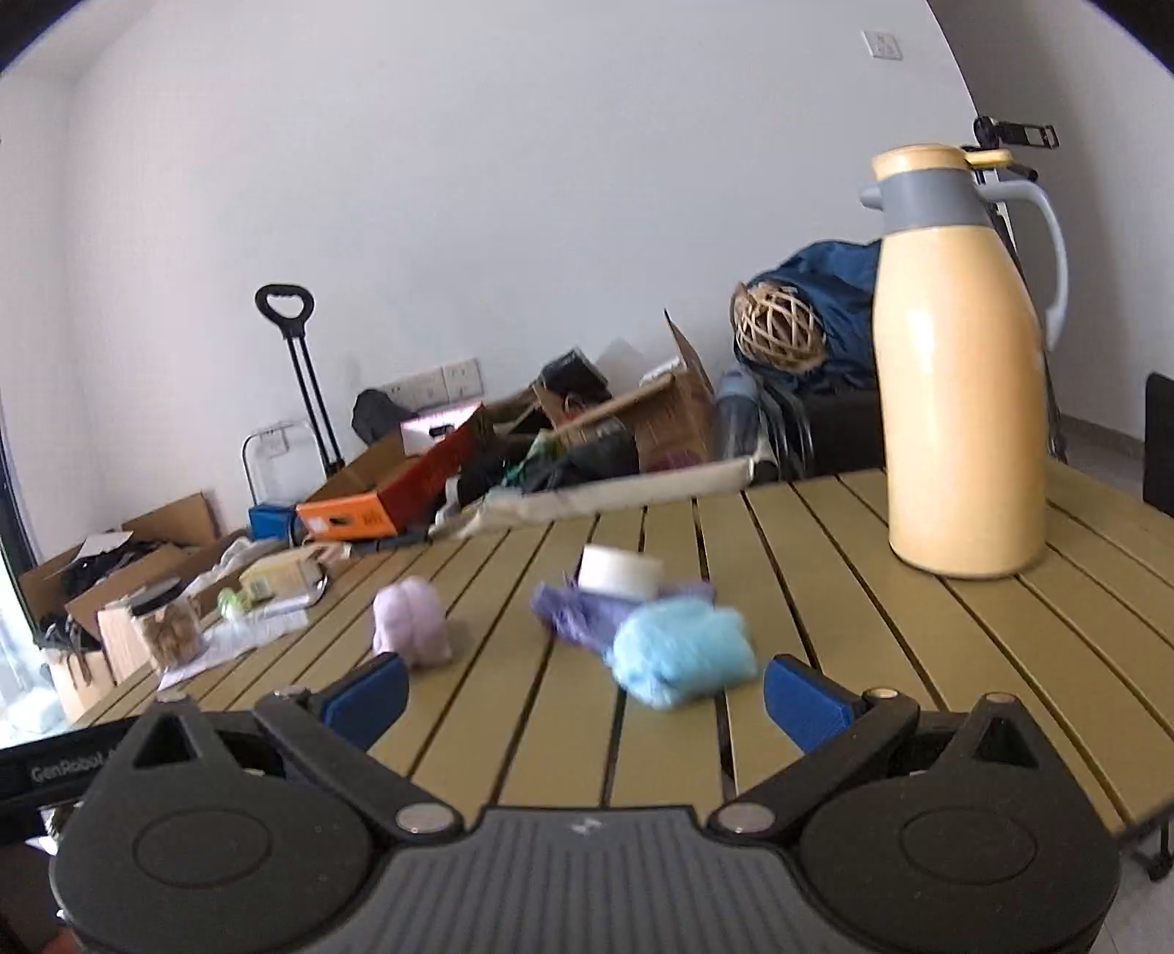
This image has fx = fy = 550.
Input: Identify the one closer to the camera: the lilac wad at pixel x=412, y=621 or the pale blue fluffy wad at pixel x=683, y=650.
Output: the pale blue fluffy wad
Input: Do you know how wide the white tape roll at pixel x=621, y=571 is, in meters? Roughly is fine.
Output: 0.03 meters
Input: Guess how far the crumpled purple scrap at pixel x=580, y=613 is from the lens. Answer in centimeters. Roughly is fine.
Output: 40 centimeters
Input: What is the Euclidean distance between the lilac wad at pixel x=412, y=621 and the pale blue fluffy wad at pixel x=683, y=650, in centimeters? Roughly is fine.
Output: 20 centimeters
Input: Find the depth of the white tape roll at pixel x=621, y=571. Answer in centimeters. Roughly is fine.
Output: 39 centimeters
